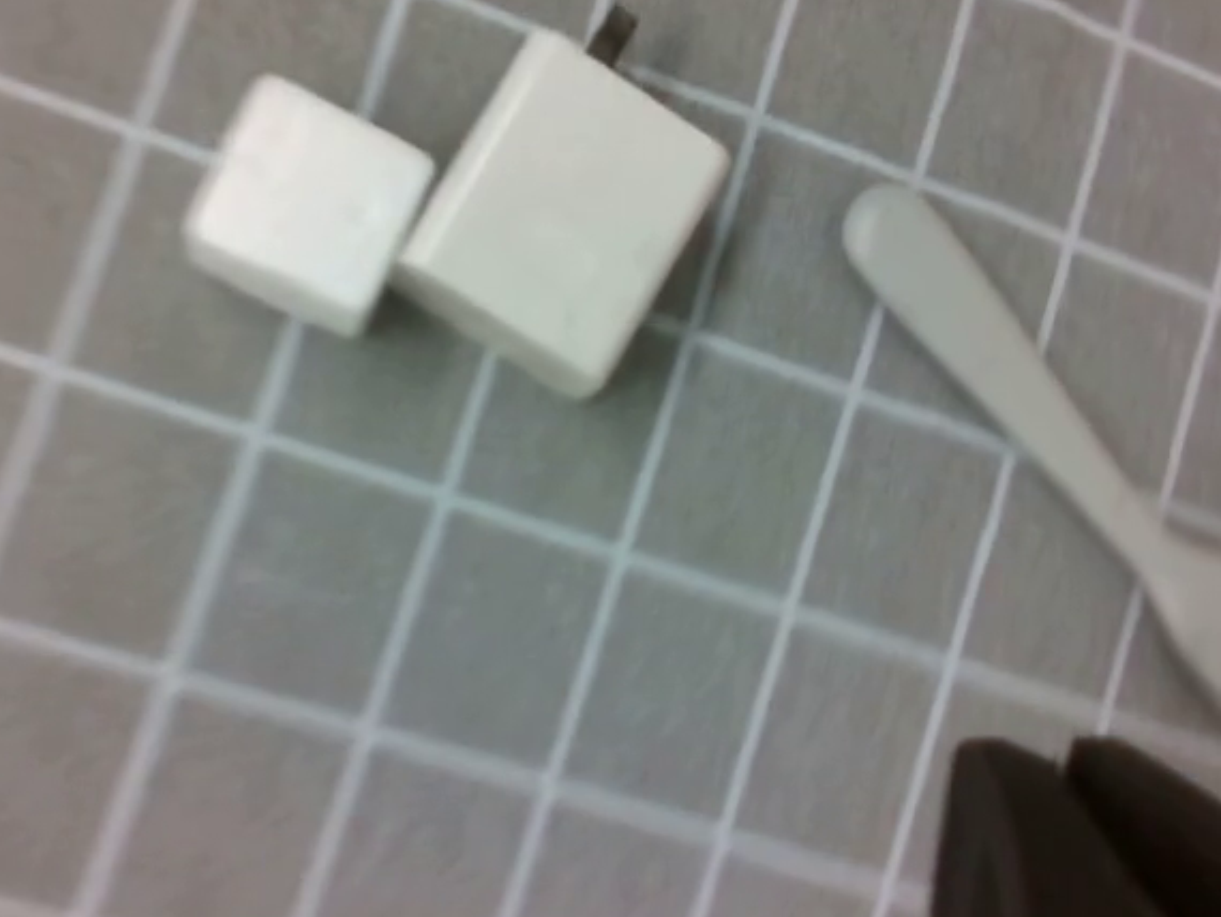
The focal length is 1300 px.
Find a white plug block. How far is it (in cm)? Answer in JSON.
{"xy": [309, 198], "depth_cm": 23.6}
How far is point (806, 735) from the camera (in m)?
0.281
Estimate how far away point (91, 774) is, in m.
0.250
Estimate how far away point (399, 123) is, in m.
0.267
